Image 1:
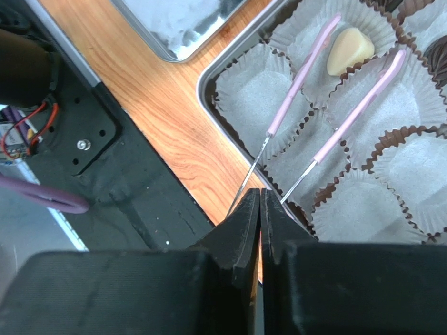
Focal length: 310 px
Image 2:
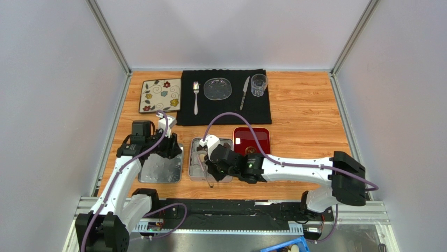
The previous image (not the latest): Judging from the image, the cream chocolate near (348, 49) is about 3.2 cm long.
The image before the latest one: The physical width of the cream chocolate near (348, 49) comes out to 2.3 cm.
